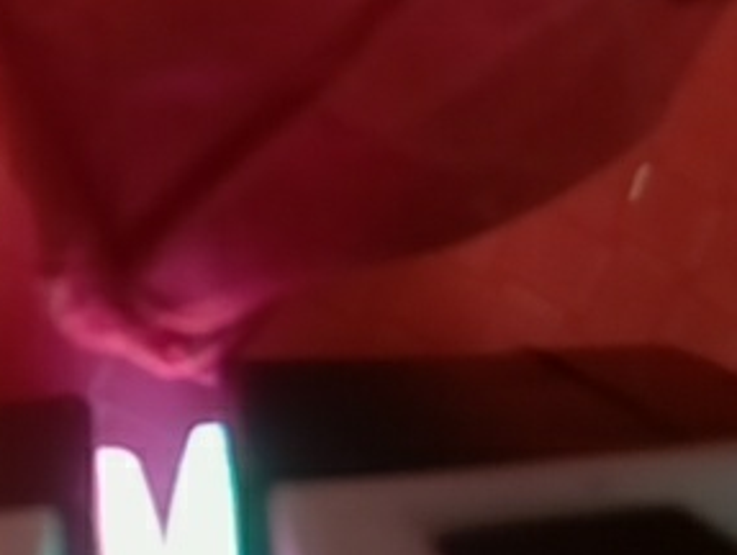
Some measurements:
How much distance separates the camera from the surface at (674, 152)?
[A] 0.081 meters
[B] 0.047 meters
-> A
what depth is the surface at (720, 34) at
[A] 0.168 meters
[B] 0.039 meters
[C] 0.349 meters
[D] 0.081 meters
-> D
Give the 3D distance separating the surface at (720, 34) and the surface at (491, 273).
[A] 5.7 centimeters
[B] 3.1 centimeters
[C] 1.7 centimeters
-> B
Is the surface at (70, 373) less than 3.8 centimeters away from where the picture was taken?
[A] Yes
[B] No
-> B
